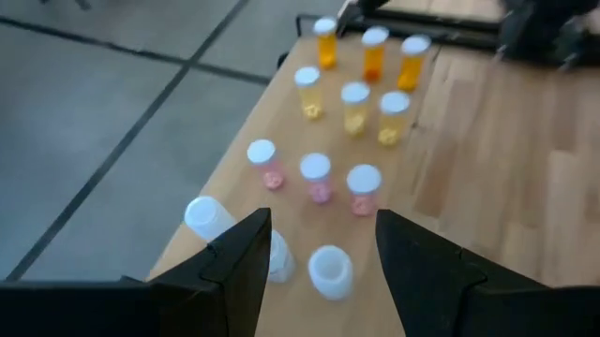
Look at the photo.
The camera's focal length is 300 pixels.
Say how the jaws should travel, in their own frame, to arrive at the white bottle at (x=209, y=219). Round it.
The fingertips will meet the white bottle at (x=209, y=219) after a gripper-frame move of 9 centimetres to the left, 7 centimetres down and 13 centimetres forward.

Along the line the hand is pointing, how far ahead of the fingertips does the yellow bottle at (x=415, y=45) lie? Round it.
I'd say 26 centimetres.

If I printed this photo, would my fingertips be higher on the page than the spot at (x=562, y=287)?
Yes.

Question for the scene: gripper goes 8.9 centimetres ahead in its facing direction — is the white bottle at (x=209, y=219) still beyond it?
Yes

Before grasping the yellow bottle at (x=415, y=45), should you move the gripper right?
Yes

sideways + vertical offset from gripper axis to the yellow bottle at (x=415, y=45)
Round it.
Move the gripper 11 centimetres to the right and 7 centimetres up.

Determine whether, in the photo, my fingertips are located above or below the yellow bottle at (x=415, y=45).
The fingertips appear below the yellow bottle at (x=415, y=45) in the photo.

